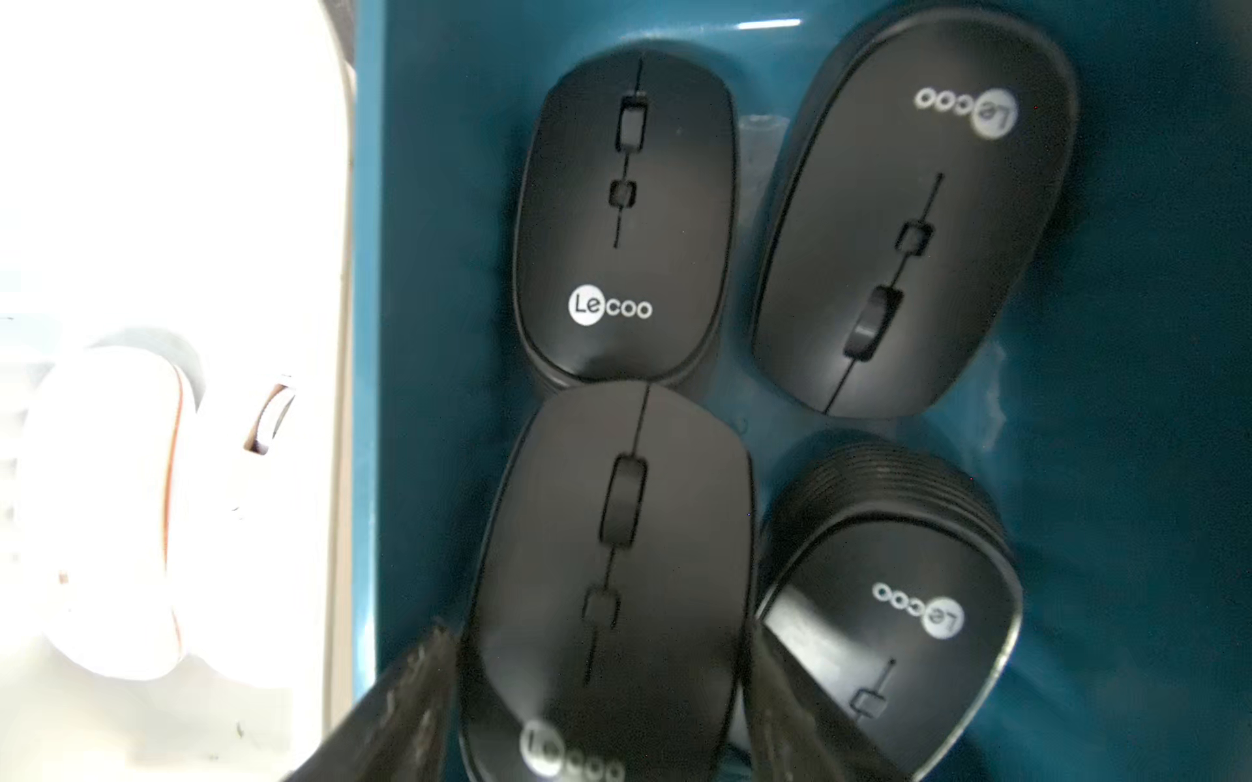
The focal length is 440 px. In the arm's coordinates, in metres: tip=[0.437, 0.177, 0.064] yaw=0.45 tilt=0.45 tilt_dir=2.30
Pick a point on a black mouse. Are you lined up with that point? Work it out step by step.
Black mouse: at (602, 650)
Spot straight below the gripper: (605, 641)
Error right in the image ≈ 0.001 m
Error up in the image ≈ 0.005 m, ignoring height (the point only appears below the landing spot because of the viewpoint)
Image right, in the arm's axes = (cos(yaw), sin(yaw)) = (cos(0.45), sin(0.45)) = (0.900, 0.435)
Image up, in the arm's axes = (-sin(yaw), cos(yaw)) = (-0.435, 0.900)
Move = error right × image right + error up × image up = 0.001 × (0.900, 0.435) + 0.005 × (-0.435, 0.900) = (-0.001, 0.005) m
Goal = tip + move = (0.437, 0.177) + (-0.001, 0.005) = (0.436, 0.182) m
Length of the move = √((-0.001)² + 0.005²) = 0.005 m
Lined up (within 0.02 m)? 0.005 < 0.02, so yes
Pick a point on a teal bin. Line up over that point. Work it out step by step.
Teal bin: at (1093, 416)
Spot straight below the gripper: (605, 641)
Error right in the image ≈ 0.110 m
Error up in the image ≈ 0.046 m
Image right, in the arm's axes = (cos(yaw), sin(yaw)) = (cos(0.45), sin(0.45)) = (0.900, 0.435)
Image up, in the arm's axes = (-sin(yaw), cos(yaw)) = (-0.435, 0.900)
Move = error right × image right + error up × image up = 0.110 × (0.900, 0.435) + 0.046 × (-0.435, 0.900) = (0.079, 0.089) m
Goal = tip + move = (0.437, 0.177) + (0.079, 0.089) = (0.516, 0.266) m
Length of the move = √(0.079² + 0.089²) = 0.119 m
Lined up to begin with (within 0.02 m)? 0.119 ≥ 0.02, so no
